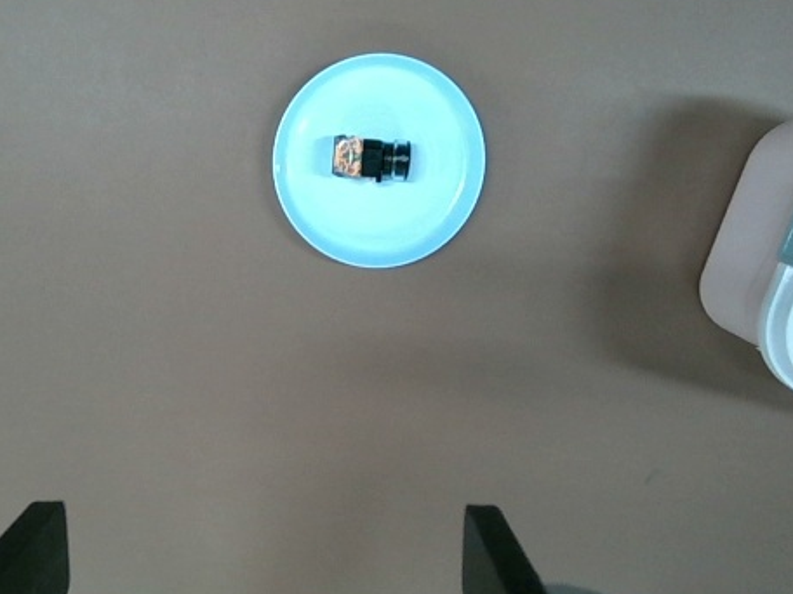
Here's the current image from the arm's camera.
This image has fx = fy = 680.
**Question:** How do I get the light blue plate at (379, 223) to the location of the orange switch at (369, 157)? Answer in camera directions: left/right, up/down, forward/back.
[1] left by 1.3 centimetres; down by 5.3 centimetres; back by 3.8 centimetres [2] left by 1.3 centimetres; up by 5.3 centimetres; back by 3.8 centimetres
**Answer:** 2

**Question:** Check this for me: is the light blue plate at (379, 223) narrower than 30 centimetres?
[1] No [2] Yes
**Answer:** 2

